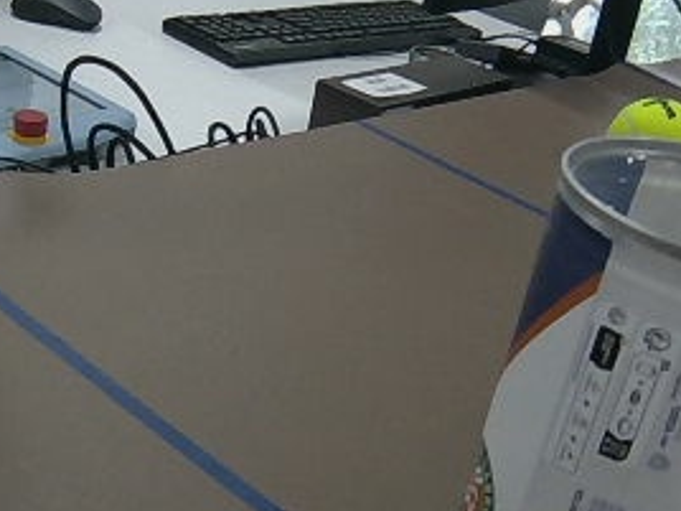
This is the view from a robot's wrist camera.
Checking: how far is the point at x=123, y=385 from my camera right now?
54 cm

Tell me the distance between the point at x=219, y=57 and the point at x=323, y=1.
36 cm

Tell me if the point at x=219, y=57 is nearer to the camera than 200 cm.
Yep

